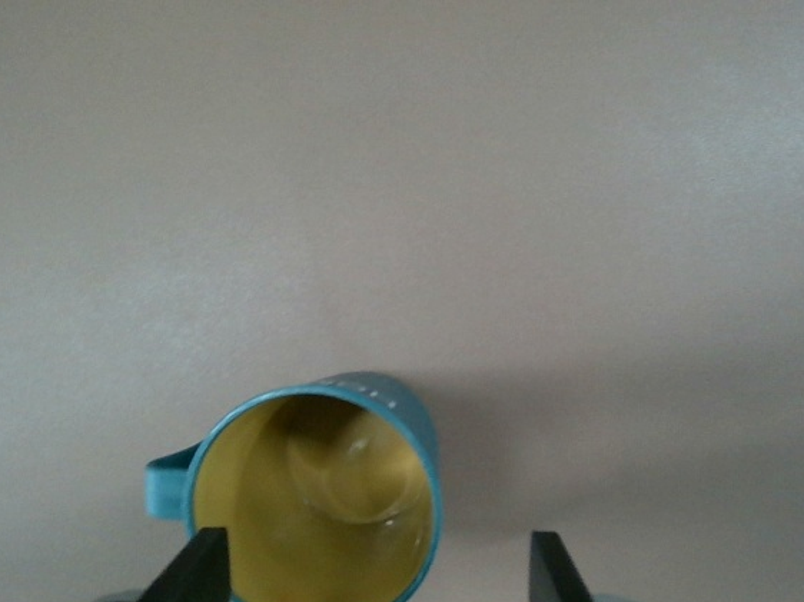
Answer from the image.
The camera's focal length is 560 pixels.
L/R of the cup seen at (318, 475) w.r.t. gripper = left
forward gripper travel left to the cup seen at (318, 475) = 10.6 cm
